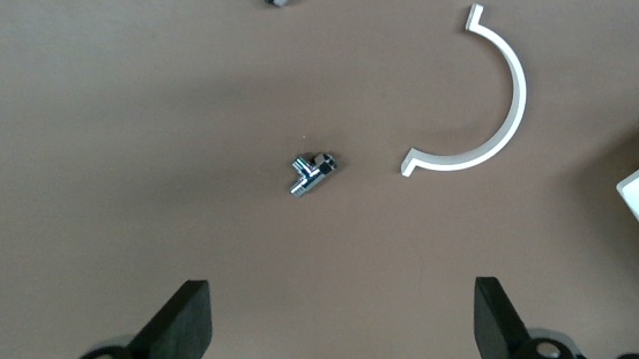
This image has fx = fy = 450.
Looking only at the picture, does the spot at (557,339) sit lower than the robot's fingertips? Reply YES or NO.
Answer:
YES
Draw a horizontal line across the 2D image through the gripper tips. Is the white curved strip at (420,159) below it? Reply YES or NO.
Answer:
NO
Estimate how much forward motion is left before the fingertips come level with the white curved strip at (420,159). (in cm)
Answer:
31.9
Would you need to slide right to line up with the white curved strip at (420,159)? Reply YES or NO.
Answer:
YES
